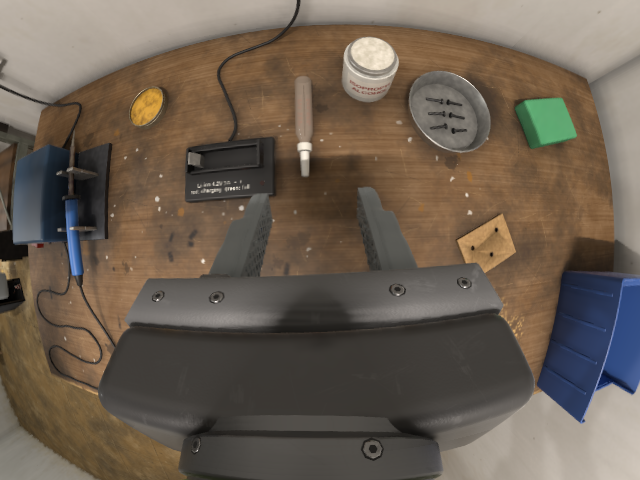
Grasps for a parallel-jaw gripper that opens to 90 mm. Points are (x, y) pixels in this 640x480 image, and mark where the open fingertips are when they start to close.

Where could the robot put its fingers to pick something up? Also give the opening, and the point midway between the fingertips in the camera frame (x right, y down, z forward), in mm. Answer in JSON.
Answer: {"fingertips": [[407, 78], [426, 96]], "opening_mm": 29, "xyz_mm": [110, -173, 264]}

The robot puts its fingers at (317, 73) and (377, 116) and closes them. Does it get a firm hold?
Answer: No

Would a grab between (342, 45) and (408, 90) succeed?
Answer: Yes

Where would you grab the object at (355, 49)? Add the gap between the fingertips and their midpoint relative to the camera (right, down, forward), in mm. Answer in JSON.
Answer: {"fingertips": [[333, 63], [403, 81]], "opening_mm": 76, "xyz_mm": [50, -174, 243]}

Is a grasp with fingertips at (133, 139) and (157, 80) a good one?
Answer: Yes

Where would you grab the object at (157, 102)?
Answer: [[133, 134], [168, 84]]

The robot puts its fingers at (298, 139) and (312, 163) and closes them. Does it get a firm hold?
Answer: No

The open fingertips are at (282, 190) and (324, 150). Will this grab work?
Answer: No

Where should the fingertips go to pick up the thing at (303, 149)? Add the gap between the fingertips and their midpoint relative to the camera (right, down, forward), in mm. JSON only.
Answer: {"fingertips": [[288, 162], [322, 161]], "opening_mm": 35, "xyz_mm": [-15, -80, 271]}

